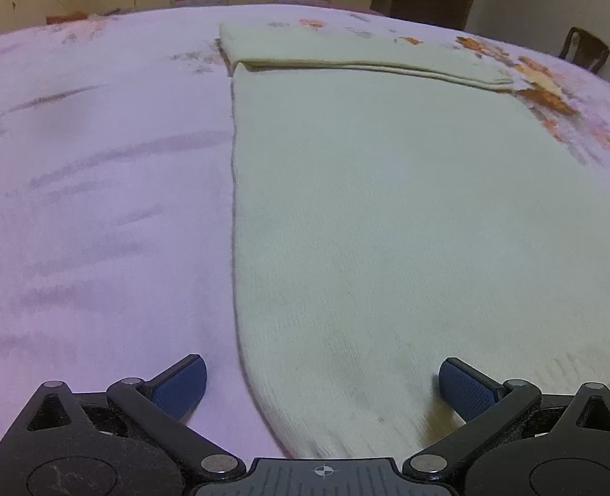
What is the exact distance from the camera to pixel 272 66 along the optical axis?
0.357 metres

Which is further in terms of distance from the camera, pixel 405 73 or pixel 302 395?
pixel 405 73

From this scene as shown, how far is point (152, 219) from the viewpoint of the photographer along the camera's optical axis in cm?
19.1

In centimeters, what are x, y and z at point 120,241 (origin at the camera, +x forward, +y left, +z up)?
(17.8, 10.2, 0.5)

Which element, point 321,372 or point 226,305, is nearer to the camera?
point 321,372

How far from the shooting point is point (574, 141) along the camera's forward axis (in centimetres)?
36.1

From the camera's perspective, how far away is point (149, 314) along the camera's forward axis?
153 mm

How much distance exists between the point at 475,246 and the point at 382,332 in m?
0.089

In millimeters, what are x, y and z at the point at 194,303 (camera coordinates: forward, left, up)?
(159, 52, -25)

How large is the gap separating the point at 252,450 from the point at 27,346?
12.0 cm

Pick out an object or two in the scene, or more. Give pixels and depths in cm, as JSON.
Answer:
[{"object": "cream knitted garment", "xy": [396, 230], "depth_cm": 19.9}, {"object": "pink flowered bedspread", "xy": [85, 183], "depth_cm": 20.8}]

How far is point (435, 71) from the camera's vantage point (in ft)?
1.276

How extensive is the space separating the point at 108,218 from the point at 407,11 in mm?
3519

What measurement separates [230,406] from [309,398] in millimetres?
32

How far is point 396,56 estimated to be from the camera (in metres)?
0.413

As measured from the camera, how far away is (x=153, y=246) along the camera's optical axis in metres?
0.179

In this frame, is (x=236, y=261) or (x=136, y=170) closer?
(x=236, y=261)

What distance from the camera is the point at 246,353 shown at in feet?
0.476
